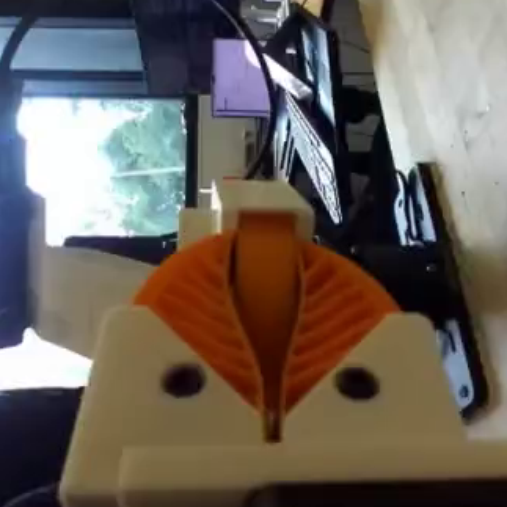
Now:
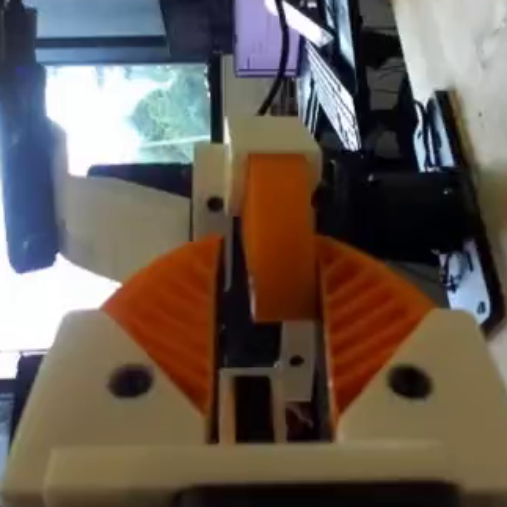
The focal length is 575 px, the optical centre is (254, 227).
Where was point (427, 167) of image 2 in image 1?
[408, 238]
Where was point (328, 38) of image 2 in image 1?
[308, 91]
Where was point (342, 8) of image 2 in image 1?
[323, 65]
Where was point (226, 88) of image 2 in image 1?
[203, 127]
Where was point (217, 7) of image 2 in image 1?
[196, 49]
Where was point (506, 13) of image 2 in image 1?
[490, 98]
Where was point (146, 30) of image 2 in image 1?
[124, 65]
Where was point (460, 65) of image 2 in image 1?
[443, 140]
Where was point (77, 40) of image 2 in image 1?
[53, 71]
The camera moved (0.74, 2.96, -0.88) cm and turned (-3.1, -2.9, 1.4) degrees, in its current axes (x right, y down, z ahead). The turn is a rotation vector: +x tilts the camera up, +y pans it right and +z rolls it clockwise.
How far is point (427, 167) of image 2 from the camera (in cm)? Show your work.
Match in image 1: (408, 238)
Lens distortion: small
Without the rotation = (408, 238) rotated by (3.1, 2.9, -1.4) degrees = (440, 203)
Shift in y = 203 - 167 = 36 px
Pixels from centre = 203 - 227 = -24 px
Depth = (focal length * move down - pixels from centre * move ahead) / shift = (575 * 2.96 - (-24) * (-0.88)) / 36 = (1702 - 21.12) / 36 = 1680.88 / 36 = 46.7 cm
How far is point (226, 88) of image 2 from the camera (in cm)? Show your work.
Match in image 1: (203, 127)
Lens distortion: small
Without the rotation = (203, 127) rotated by (3.1, 2.9, -1.4) degrees = (229, 96)
Shift in y = 96 - 88 = 8 px, too small to triangulate
Depth by eye: about 227.3 cm
